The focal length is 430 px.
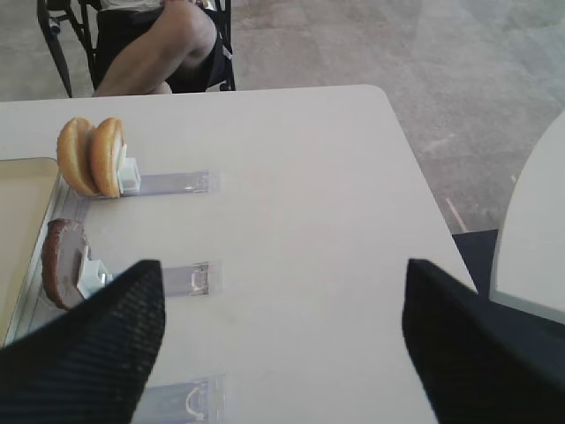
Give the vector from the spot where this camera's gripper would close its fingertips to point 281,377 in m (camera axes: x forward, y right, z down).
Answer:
(0.283, -0.003, 0.144)

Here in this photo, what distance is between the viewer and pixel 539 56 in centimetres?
234.9

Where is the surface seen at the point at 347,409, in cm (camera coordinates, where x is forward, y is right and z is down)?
(38.8, 5.6, 18.9)

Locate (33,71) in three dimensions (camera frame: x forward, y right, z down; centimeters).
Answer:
(209.6, -121.0, -60.9)

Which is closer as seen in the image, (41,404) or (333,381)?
(41,404)

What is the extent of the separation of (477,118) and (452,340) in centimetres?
206.8

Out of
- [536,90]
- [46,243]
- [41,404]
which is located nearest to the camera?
[41,404]

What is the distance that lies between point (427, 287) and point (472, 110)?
2101 mm

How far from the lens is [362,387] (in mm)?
401

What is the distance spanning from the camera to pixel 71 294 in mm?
407

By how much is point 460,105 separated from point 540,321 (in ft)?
5.49

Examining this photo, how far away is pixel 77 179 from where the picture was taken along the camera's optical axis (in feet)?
1.60

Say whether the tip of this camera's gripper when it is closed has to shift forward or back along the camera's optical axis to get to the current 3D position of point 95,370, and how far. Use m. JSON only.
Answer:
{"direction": "back", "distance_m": 0.041}

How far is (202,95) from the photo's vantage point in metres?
0.70

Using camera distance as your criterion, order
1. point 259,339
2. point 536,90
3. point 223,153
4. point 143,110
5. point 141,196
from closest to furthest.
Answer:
1. point 259,339
2. point 141,196
3. point 223,153
4. point 143,110
5. point 536,90

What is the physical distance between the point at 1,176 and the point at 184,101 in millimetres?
276

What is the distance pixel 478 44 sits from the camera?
2415 mm

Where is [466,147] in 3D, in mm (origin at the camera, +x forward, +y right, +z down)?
(1810, 758, -210)

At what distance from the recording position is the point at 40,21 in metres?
1.26

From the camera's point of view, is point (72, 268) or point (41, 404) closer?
point (41, 404)

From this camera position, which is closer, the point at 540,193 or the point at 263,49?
the point at 540,193

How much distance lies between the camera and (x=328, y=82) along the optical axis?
210.2cm

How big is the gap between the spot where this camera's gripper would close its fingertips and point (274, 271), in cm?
36.5

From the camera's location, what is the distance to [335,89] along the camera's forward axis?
0.72 m

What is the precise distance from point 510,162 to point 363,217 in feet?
4.83

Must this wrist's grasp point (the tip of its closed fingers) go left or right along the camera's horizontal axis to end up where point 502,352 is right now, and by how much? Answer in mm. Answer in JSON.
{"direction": "right", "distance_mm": 37}

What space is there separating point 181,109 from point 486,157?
1.47 metres
